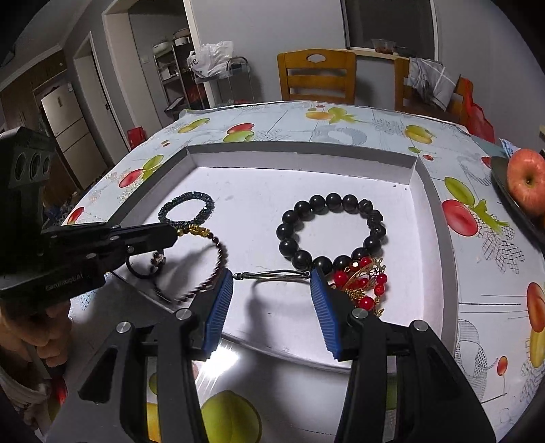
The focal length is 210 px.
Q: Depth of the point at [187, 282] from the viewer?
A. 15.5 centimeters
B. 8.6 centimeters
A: A
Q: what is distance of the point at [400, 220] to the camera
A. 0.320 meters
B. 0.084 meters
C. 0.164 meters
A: C
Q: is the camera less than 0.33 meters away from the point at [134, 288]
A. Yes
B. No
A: A
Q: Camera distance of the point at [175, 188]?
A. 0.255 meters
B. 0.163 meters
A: A
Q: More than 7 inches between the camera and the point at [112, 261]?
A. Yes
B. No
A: B
